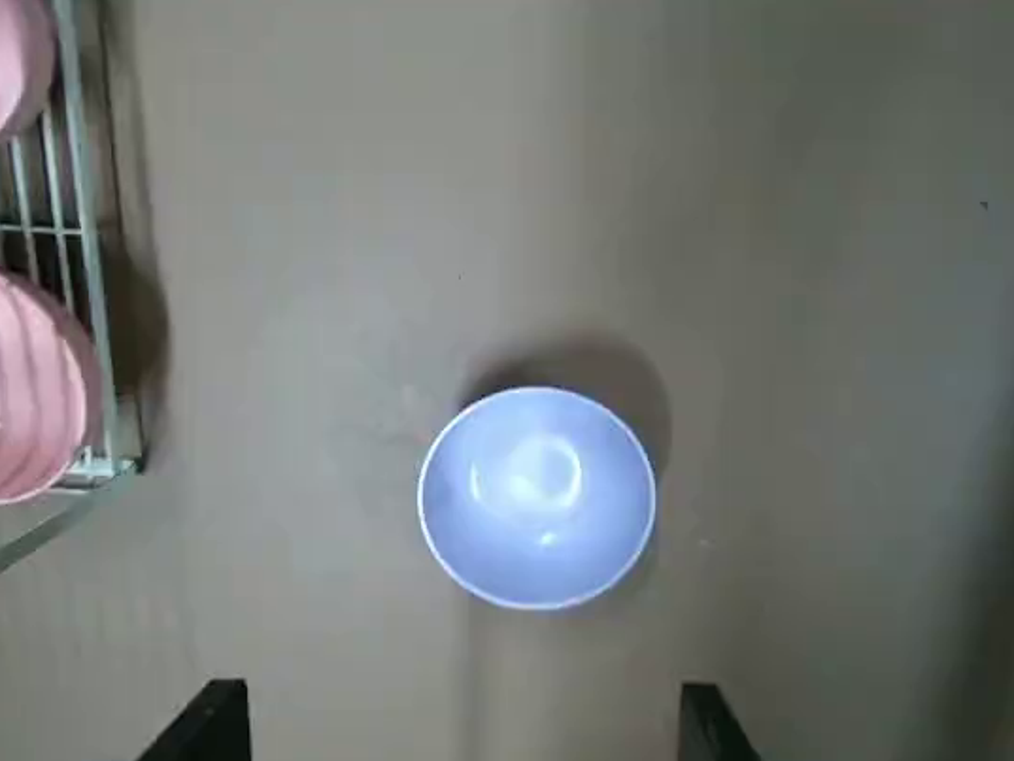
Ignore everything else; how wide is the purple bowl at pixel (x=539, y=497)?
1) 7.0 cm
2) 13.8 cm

2

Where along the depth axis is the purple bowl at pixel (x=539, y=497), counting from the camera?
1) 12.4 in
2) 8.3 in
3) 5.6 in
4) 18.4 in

4

